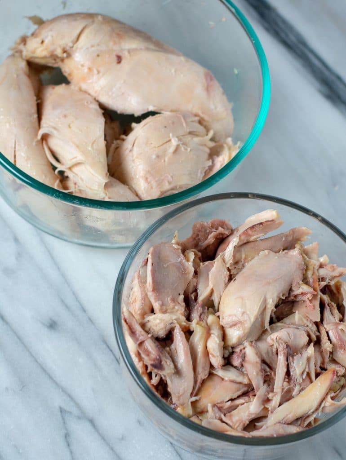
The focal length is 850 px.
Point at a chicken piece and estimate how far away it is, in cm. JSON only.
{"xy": [129, 68], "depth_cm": 61.0}
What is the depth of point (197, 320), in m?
0.51
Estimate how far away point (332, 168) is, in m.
0.67
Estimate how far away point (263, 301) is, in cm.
51.8
